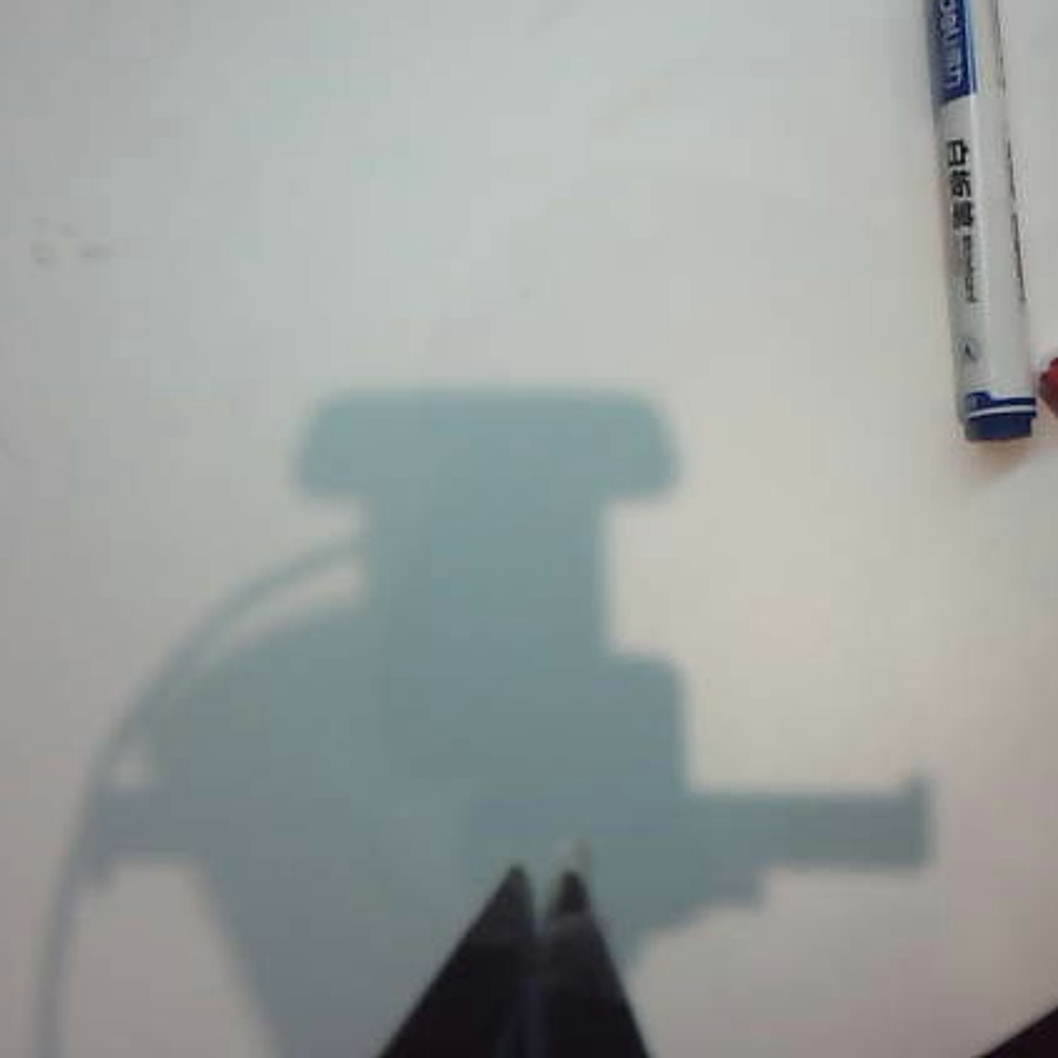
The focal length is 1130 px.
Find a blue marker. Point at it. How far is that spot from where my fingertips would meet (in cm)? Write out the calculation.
Where the fingertips would meet: pixel (540, 915), depth ≈ 9.5 cm
Blue marker: pixel (971, 136), depth ≈ 26.7 cm
Ahead = object depth - fingertip depth = 26.7 - 9.5 = 17.2 cm
Right of the fingertips ≈ 8.4 cm
Down from the fingertips ≈ -11.4 cm
Total distance = √(ahead² + right² + down²) = √(17.2² + 8.4² + (-11.4)²) = 22.3 cm
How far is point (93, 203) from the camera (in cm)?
28.7
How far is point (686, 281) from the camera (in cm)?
27.9
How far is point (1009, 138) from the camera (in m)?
0.270
